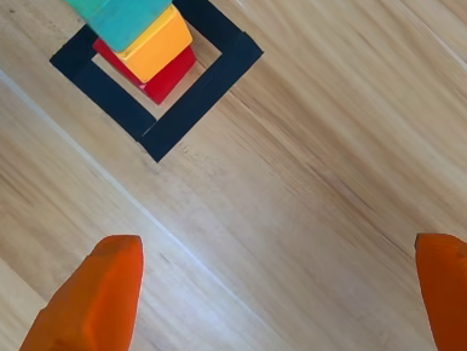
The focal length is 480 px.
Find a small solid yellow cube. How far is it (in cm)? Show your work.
Position in the image: (166, 39)
Edge pixels: (131, 69), (184, 21)
Span in pixels = √((184 − 131)² + (69 − 21)²) = 72 px
True span ≈ 3.8 cm
Distance = focal length × true span ÷ span in pixels = 480 × 3.8 ÷ 72 = 25.3 cm
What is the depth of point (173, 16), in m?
0.24
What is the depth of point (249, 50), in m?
0.32
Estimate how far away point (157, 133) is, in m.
0.32
